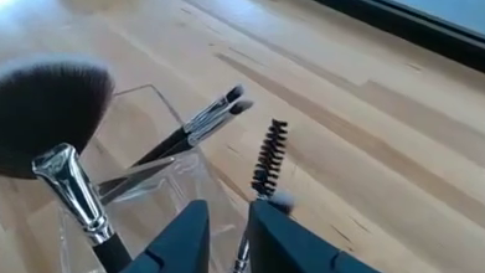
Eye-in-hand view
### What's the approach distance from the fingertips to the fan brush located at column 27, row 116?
54 mm.

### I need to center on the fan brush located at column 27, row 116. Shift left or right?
Left.

